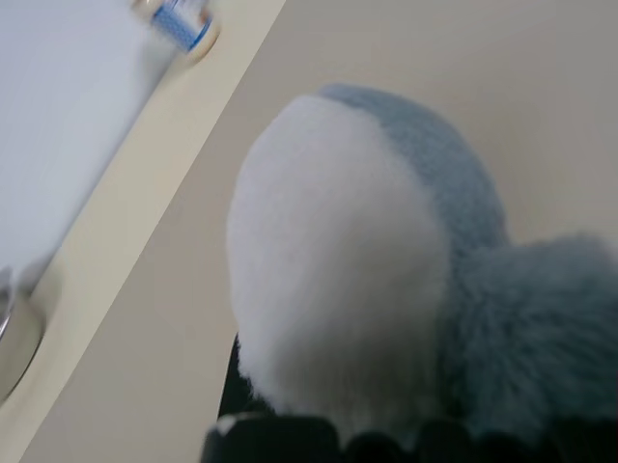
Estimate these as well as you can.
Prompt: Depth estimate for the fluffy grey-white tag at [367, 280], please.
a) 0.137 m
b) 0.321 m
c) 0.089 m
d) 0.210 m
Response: a) 0.137 m

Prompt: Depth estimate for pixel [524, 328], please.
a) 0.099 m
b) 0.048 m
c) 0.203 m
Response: a) 0.099 m

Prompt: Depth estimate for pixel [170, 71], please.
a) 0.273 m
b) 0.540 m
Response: b) 0.540 m

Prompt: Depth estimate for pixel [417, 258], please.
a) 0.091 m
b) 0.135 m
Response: b) 0.135 m

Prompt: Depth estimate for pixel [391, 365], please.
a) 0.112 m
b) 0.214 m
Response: a) 0.112 m

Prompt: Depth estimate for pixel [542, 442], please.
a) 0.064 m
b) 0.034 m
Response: a) 0.064 m

